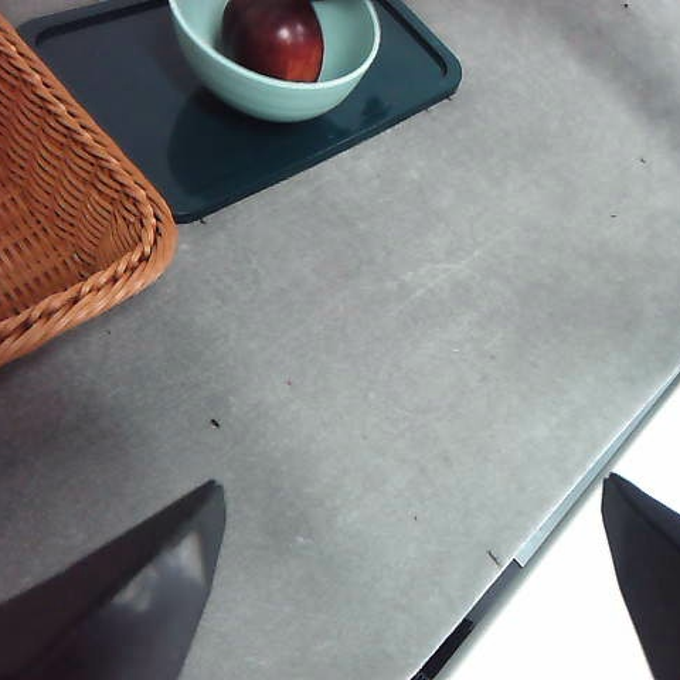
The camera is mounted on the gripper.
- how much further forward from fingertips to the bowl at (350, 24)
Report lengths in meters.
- 0.348 meters.
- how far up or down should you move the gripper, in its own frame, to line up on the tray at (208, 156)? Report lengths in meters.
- Up by 0.039 meters.
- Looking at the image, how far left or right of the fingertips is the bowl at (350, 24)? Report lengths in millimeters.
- Left by 42 millimeters.
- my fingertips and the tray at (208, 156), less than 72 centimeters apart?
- Yep.
